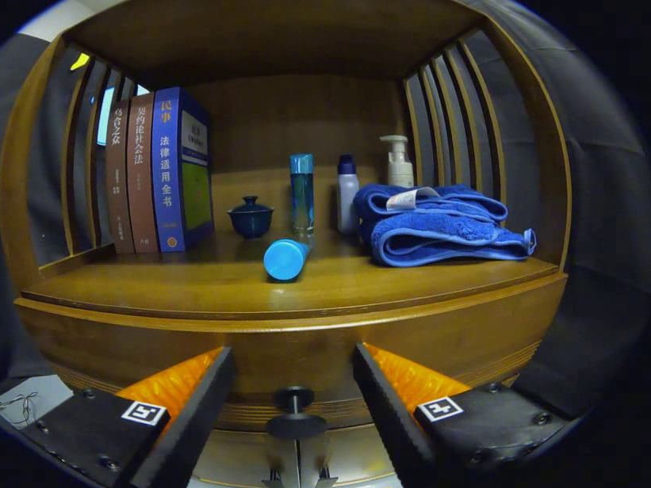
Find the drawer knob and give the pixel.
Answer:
(294, 413)

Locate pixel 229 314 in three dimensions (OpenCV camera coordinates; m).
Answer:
(-0.056, 0.048, 0.141)

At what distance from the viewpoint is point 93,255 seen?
0.238 metres

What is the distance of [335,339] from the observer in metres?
0.135

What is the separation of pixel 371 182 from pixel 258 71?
35.3 cm

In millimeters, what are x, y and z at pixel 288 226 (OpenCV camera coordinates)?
(-69, -38, 482)

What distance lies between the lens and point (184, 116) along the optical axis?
0.290 meters

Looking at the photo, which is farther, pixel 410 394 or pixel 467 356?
pixel 467 356

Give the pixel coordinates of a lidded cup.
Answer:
(250,215)

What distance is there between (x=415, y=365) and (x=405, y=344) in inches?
1.29

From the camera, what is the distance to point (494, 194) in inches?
10.97

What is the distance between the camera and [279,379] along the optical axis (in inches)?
5.24

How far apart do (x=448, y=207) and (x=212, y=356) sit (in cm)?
23.6

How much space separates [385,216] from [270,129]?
1.133 ft

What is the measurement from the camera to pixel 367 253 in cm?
27.8

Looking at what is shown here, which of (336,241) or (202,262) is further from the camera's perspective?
(336,241)

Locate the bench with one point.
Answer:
[158,287]

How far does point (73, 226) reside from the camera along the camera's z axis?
20.0 centimetres

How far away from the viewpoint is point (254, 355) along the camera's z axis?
0.424 feet

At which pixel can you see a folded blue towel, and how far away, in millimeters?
[446, 227], 212 millimeters

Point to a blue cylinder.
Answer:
(287, 259)

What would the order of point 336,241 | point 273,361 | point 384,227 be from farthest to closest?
point 336,241 > point 384,227 > point 273,361

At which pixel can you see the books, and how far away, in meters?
[158,179], 0.282 meters
